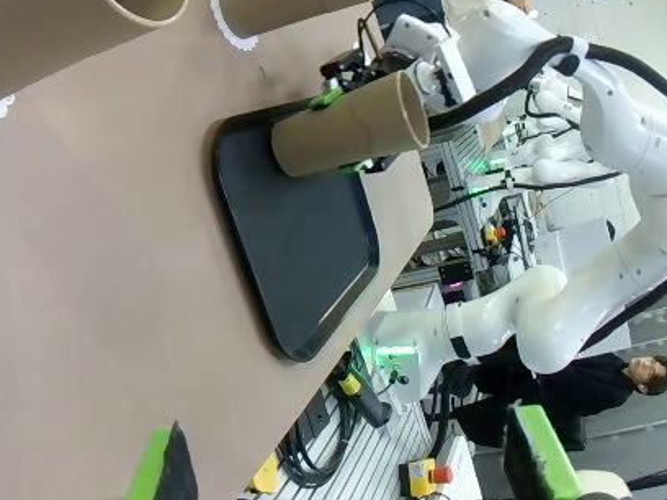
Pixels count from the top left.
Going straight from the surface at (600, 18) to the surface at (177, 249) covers 454.8 centimeters.
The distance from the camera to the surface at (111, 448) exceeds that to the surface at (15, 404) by 6.3 centimeters.
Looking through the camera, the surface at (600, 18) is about 404.2 centimeters away.
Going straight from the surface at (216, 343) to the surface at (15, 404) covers 22.2 centimeters.
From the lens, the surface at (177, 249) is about 48.3 centimeters away.
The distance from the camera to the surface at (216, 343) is 50.8 centimeters.
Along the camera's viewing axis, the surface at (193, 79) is 55.9 centimeters out.
